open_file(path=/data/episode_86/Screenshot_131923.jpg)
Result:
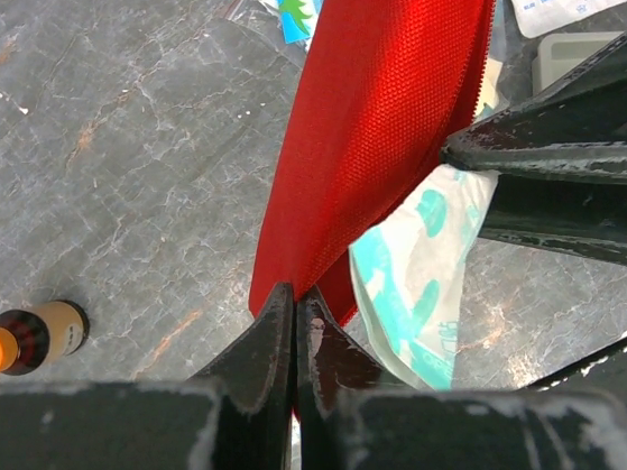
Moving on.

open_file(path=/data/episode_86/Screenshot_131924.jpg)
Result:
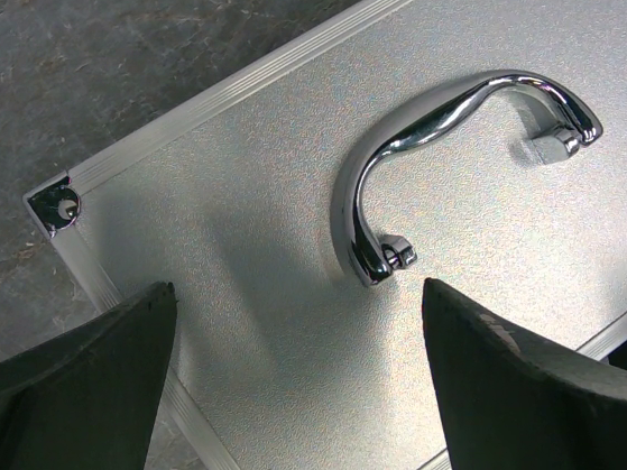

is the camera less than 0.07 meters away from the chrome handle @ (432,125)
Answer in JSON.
{"estimate": false}
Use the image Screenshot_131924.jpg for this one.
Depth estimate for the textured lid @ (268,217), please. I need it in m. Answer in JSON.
{"estimate_m": 0.155}
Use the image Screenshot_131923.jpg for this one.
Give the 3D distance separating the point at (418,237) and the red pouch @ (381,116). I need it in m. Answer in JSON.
{"estimate_m": 0.045}
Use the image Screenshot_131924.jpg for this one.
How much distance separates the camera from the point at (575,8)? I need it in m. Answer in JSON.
{"estimate_m": 0.175}
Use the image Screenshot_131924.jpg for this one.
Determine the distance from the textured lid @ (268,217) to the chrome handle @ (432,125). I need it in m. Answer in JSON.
{"estimate_m": 0.062}
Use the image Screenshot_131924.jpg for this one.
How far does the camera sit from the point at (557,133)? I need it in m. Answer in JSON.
{"estimate_m": 0.168}
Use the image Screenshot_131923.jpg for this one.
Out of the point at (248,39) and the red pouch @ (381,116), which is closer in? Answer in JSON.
{"estimate": "red pouch @ (381,116)"}
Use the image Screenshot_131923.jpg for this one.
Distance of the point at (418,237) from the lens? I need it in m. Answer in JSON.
{"estimate_m": 0.093}
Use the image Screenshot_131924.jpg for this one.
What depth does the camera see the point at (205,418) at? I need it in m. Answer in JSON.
{"estimate_m": 0.153}
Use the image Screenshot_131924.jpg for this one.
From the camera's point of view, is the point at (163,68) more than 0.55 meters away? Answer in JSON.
{"estimate": false}
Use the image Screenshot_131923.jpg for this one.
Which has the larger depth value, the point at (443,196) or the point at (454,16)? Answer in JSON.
{"estimate": "point at (454,16)"}
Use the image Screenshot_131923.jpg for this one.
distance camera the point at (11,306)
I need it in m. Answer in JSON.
{"estimate_m": 0.386}
